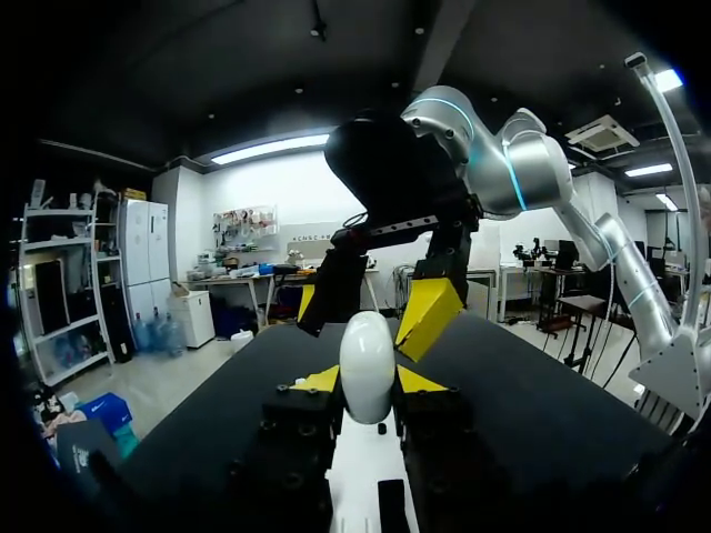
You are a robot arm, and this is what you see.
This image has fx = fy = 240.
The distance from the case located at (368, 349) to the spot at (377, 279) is 3.07 metres.
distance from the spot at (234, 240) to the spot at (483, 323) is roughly 3.49 metres
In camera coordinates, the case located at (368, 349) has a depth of 0.10 metres.
